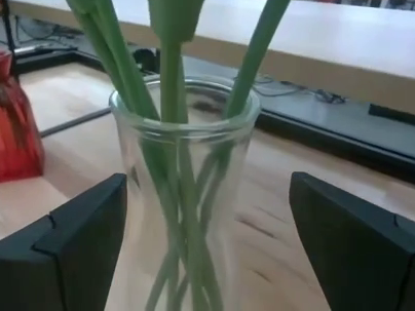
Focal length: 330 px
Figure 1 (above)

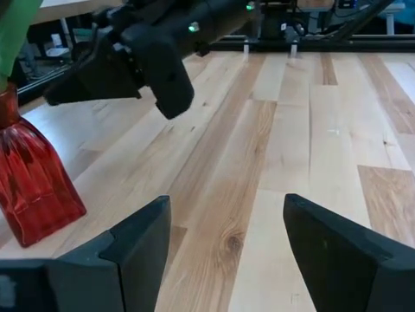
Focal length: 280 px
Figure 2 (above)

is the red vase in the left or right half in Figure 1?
left
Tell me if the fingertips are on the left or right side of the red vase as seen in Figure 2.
right
